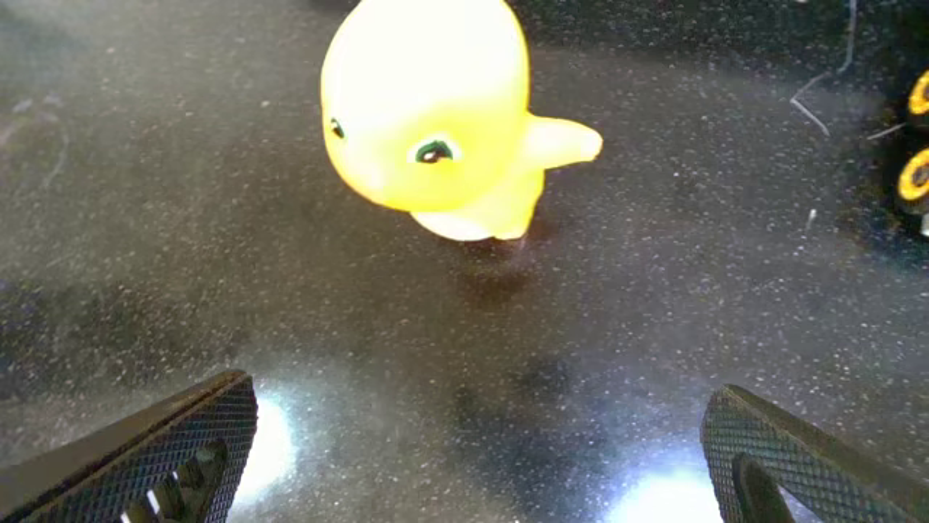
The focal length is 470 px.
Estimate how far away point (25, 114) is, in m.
0.328
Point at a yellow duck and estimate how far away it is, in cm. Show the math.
Pixel: (443, 150)
Edge pixels: (367, 198), (521, 32)
Apparent size = sqrt((521 - 367)^2 + (198 - 32)^2) = 226 px
Physical size: about 6.4 cm
Depth = focal length * physical size / apparent size = 470 * 6.4 / 226 = 13.3 cm
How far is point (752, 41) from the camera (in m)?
0.246
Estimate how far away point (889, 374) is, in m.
0.200
